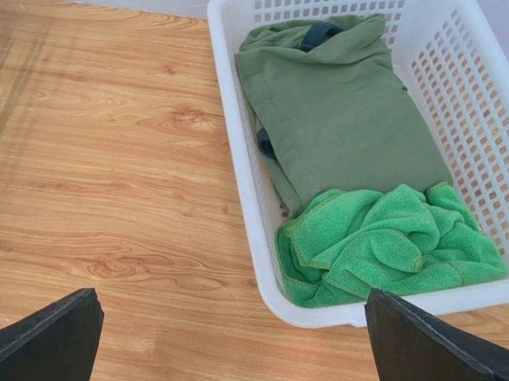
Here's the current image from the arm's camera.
[request] What is the fingertip distance to the white basket seen at [452, 66] (cm)?
[reply] 44.8cm
